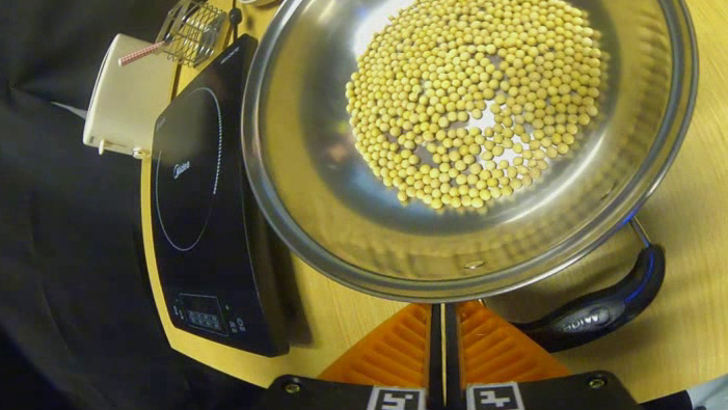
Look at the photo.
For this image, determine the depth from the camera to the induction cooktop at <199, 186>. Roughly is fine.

11in

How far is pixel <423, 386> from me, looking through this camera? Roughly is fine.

3in

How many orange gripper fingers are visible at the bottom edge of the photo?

Two gripper fingers

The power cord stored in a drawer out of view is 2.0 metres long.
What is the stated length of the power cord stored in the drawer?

2.0 metres

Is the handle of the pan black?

Yes, the handle of the pan is black.

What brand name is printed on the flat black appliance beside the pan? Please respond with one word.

Midea

